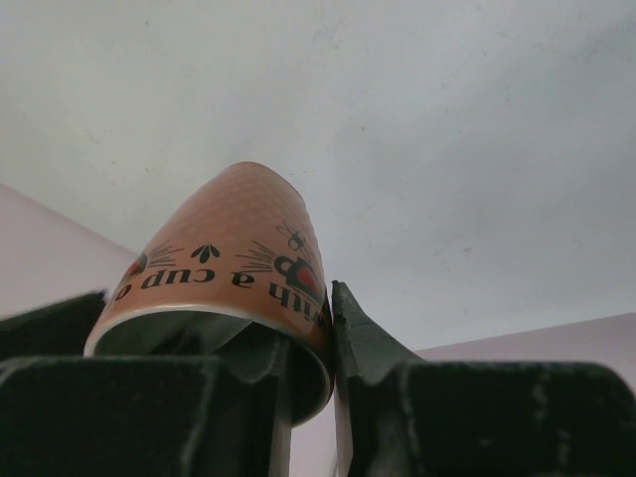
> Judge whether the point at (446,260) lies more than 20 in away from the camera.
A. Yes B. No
B.
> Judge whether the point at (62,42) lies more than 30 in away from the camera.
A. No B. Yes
A.
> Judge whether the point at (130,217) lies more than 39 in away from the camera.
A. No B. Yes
A.
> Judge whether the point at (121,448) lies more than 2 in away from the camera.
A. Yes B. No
B.
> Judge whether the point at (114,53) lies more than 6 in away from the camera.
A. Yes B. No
A.
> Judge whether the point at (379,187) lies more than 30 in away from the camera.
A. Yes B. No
B.
